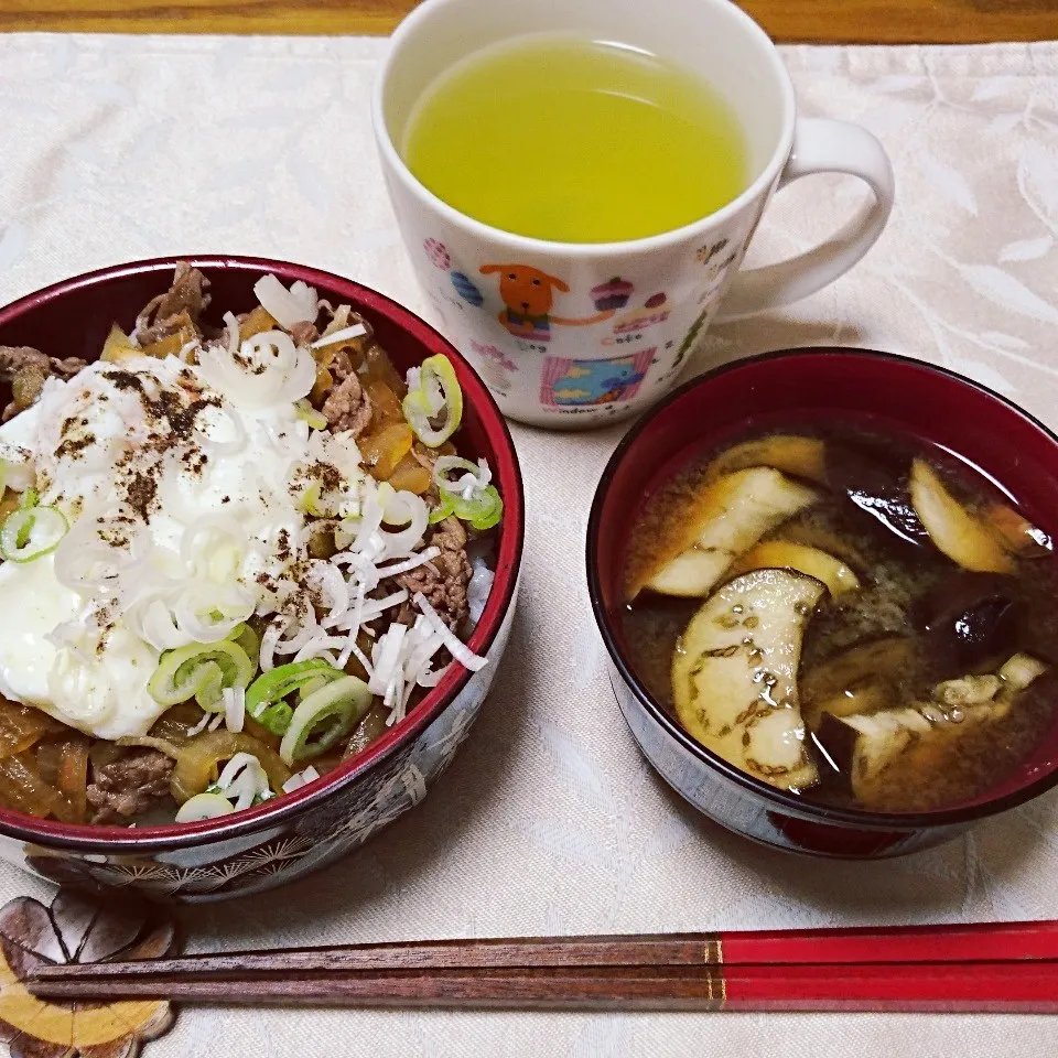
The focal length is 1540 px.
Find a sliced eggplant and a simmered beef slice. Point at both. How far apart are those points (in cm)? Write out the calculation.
Sliced eggplant: pixel (919, 734), depth: about 32.1 cm
Simmered beef slice: pixel (444, 573), depth: about 32.2 cm
Difference across the image: about 10.5 cm
Depth difference = 32.2 - 32.1 = 0.1 cm
Total distance = sqrt(difference across the image^2 + depth difference^2) = sqrt(10.5^2 + 0.1^2) = 10.5 cm
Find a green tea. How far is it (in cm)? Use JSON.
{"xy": [574, 141], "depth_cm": 37.7}
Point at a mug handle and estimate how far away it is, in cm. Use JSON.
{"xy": [843, 244], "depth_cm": 37.0}
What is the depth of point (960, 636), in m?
0.333
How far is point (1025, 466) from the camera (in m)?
0.348
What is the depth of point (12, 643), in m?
0.302
